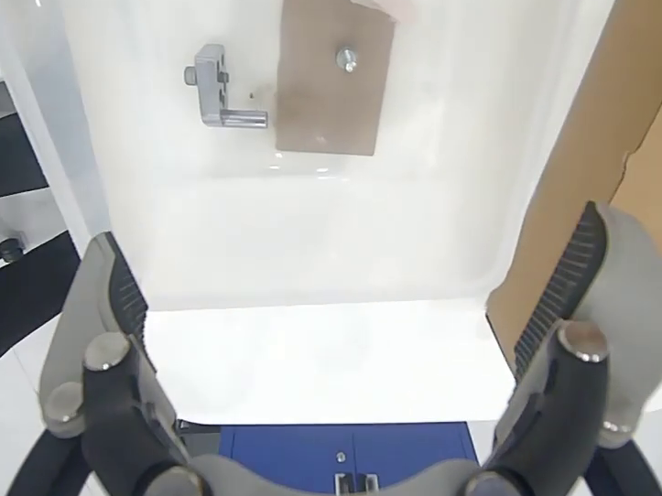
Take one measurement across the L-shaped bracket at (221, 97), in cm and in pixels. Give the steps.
Physical size ≈ 4.5 cm
Endpoints: (195, 59), (243, 128)
Size in pixels = √((243 - 195)² + (128 - 59)²) = 84 px
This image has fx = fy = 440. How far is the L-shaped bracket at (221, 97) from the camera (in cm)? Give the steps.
Distance = focal length × physical size / size in pixels = 440 × 4.5 / 84 = 23.6 cm
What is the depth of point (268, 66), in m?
0.24
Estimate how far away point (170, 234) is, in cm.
30.3
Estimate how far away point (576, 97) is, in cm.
26.9
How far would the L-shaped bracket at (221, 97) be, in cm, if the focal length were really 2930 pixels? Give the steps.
Distance = focal length × physical size / size in pixels = 2930 × 4.5 / 84 = 157.0 cm
